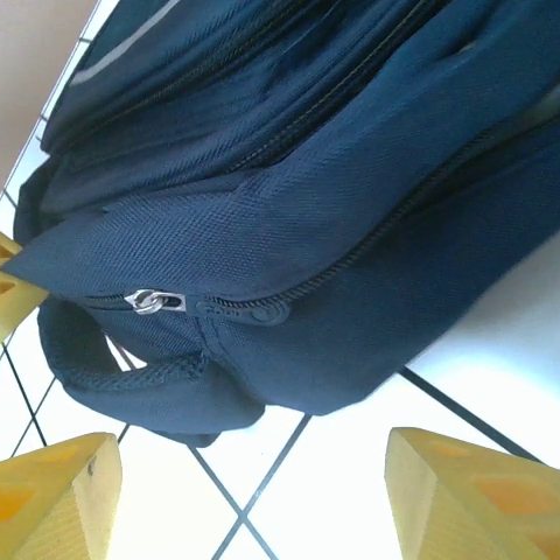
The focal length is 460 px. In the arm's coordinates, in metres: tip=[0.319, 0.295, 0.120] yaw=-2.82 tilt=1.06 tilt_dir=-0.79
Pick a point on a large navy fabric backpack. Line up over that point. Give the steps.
Large navy fabric backpack: at (282, 189)
Going straight down, the gripper lands at: (432, 472)
Error right in the picture ≈ 0.021 m, ignoring height (the point only appears left of the landing spot because of the viewpoint)
Error up in the picture ≈ 0.046 m
Picture right, in the arm's axes = (cos(yaw), sin(yaw)) = (cos(-2.82), sin(-2.82)) = (-0.949, -0.316)
Picture up, in the arm's axes = (-sin(yaw), cos(yaw)) = (0.316, -0.949)
Move = error right × picture right + error up × picture up = 0.021 × (-0.949, -0.316) + 0.046 × (0.316, -0.949) = (-0.005, -0.050) m
Target = tip + move = (0.319, 0.295) + (-0.005, -0.050) = (0.314, 0.245) m
Length of the move = √((-0.005)² + (-0.050)²) = 0.050 m
Already lined up (within 0.02 m)? 0.050 ≥ 0.02, so no
